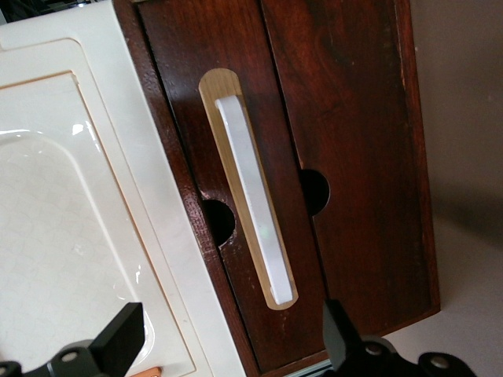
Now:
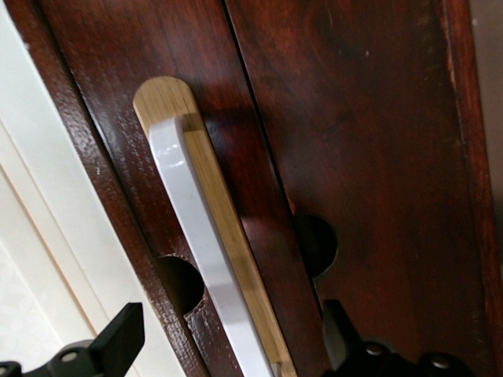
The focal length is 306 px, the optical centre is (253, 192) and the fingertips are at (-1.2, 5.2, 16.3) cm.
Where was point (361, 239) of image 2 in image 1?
[345, 189]
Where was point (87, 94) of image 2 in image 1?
[165, 76]
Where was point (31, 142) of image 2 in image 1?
[118, 109]
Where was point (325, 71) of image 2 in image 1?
[327, 72]
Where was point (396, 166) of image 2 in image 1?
[368, 139]
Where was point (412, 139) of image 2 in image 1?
[378, 121]
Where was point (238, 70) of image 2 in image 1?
[270, 67]
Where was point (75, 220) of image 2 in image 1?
[145, 169]
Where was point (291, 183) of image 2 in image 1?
[302, 147]
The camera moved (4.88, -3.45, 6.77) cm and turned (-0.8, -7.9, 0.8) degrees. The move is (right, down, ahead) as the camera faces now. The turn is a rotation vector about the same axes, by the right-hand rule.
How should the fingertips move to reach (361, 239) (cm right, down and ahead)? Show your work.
Same point in image 1: (345, 189)
Lens distortion: small
Without the rotation = (345, 189) rotated by (0.8, 7.9, -0.8) degrees = (393, 183)
Shift in y = 183 - 239 = -56 px
Pixels from centre = 183 - 192 = -9 px
Depth = (focal length · move down - pixels from centre · move ahead) / shift = (306 · (-3.45) - (-9) · 6.77) / (-56) = (-1055.7 - (-60.93)) / (-56) = -994.77 / (-56) = 17.8 cm
Right of the camera = (x - centre x) · depth / focal length = (361 - 253) · 17.8 / 306 = 6.3 cm
Down from the camera = (y - centre y) · depth / focal length = (239 - 192) · 17.8 / 306 = 2.7 cm
From the fingertips = (right, down, depth) - fingertips = (6.3, 2.7, 17.8) - (-1.2, 5.2, 16.3) = (7.5, -2.5, 1.5) cm
Is that point where the fingertips would close? no
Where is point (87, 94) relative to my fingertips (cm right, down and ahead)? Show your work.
Same point in image 1: (165, 76)
Lens distortion: small
Without the rotation = (165, 76) rotated by (0.8, 7.9, -0.8) degrees = (207, 76)
Shift in x = 207 - 87 = 120 px
Pixels from centre = 207 - 253 = -46 px
Depth = (focal length · move right - pixels from centre · move ahead) / shift = (306 · 4.88 - (-46) · 6.77) / 120 = (1493.28 - (-311.42)) / 120 = 1804.7 / 120 = 15.0 cm
Right of the camera = (x - centre x) · depth / focal length = (87 - 253) · 15.0 / 306 = -8.1 cm
Down from the camera = (y - centre y) · depth / focal length = (94 - 192) · 15.0 / 306 = -4.8 cm
From the fingertips = (right, down, depth) - fingertips = (-8.1, -4.8, 15.0) - (-1.2, 5.2, 16.3) = (-6.9, -10.0, -1.3) cm
Is that point where the fingertips would close? no
